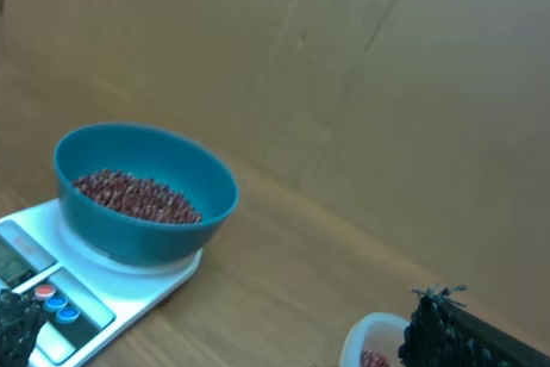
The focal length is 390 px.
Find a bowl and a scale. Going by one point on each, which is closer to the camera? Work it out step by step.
Bowl: pixel (139, 149), depth ≈ 42.3 cm
Scale: pixel (23, 255), depth ≈ 32.5 cm
Compare the depths: 32.5 < 42.3
Closer to the camera: scale
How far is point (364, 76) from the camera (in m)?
0.575
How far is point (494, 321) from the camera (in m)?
0.539
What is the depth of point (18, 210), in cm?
39.6
